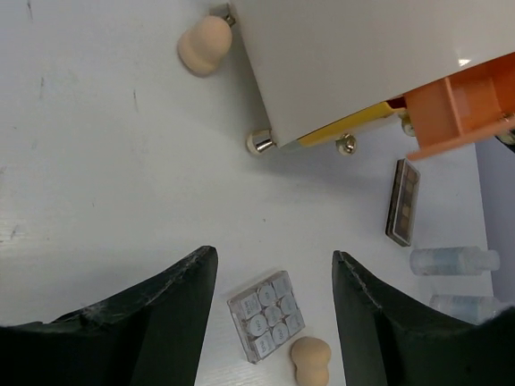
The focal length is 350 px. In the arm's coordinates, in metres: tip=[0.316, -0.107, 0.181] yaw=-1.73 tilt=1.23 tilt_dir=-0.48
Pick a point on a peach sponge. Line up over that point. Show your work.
Peach sponge: at (310, 364)
Where the gripper would land: (136, 273)
Gap right in the picture ≈ 0.166 m
Gap up in the picture ≈ -0.081 m
Picture right, in the arm's axes = (cos(yaw), sin(yaw)) = (cos(-1.73), sin(-1.73)) = (-0.159, -0.987)
Picture up, in the arm's axes = (-sin(yaw), cos(yaw)) = (0.987, -0.159)
Move = gap right × picture right + gap up × picture up = 0.166 × (-0.159, -0.987) + (-0.081) × (0.987, -0.159) = (-0.106, -0.151) m
Goal = tip + move = (0.316, -0.107) + (-0.106, -0.151) = (0.210, -0.258) m
Length of the move = √((-0.106)² + (-0.151)²) = 0.184 m
Lined up already (within 0.02 m)? 0.184 ≥ 0.02, so no
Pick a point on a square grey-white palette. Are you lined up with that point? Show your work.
Square grey-white palette: at (268, 315)
Where the gripper would land: (136, 273)
Gap right in the picture ≈ 0.125 m
Gap up in the picture ≈ -0.035 m
Picture right, in the arm's axes = (cos(yaw), sin(yaw)) = (cos(-1.73), sin(-1.73)) = (-0.159, -0.987)
Picture up, in the arm's axes = (-sin(yaw), cos(yaw)) = (0.987, -0.159)
Move = gap right × picture right + gap up × picture up = 0.125 × (-0.159, -0.987) + (-0.035) × (0.987, -0.159) = (-0.054, -0.118) m
Goal = tip + move = (0.316, -0.107) + (-0.054, -0.118) = (0.262, -0.225) m
Length of the move = √((-0.054)² + (-0.118)²) = 0.130 m
Lined up (within 0.02 m)? 0.130 ≥ 0.02, so no
